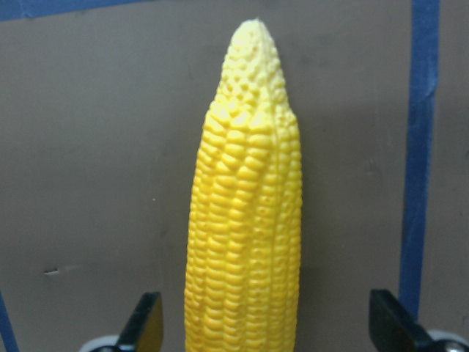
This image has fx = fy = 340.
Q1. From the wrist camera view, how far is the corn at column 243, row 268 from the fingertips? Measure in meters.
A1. About 0.044 m from the corn at column 243, row 268.

